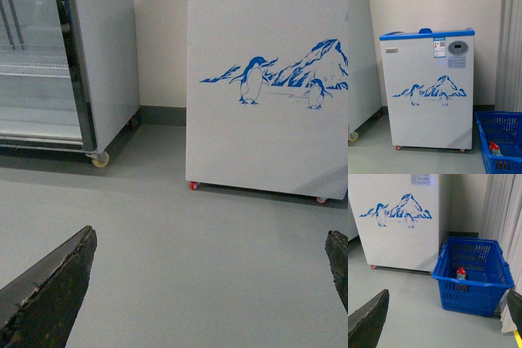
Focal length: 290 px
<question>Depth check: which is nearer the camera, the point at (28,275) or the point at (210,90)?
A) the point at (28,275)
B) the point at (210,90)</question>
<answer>A</answer>
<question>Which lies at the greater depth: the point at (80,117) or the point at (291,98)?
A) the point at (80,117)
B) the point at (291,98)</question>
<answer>A</answer>
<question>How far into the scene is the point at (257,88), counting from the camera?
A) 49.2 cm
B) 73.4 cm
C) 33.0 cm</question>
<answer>B</answer>
